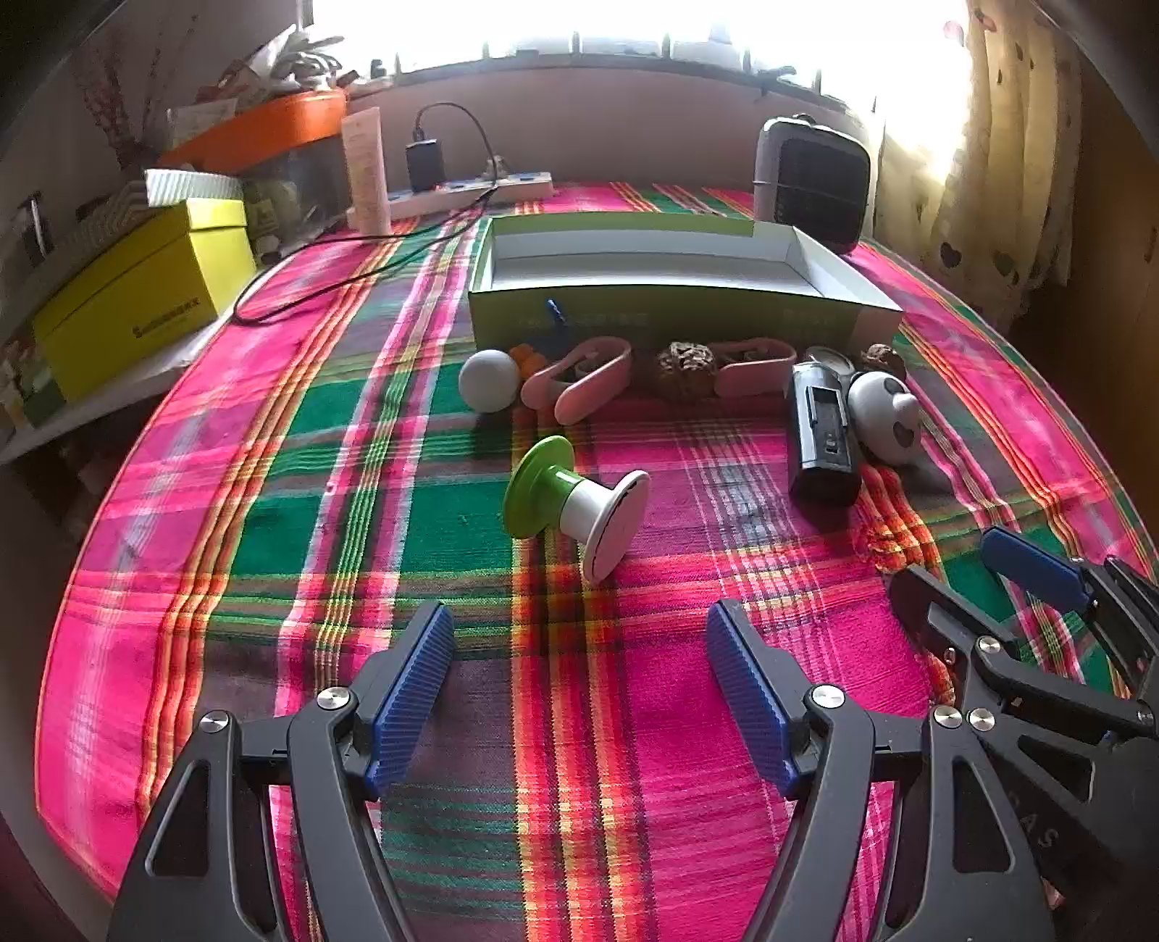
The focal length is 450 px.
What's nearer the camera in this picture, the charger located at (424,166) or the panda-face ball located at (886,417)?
the panda-face ball
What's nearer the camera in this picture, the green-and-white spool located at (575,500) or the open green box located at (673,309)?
the green-and-white spool
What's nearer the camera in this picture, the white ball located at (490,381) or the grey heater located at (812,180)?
the white ball
